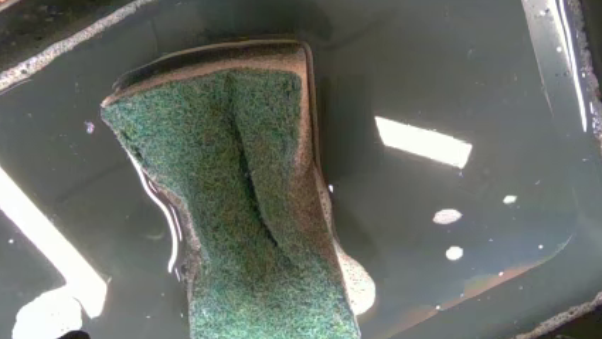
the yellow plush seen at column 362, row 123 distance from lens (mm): not visible
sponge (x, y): column 247, row 207
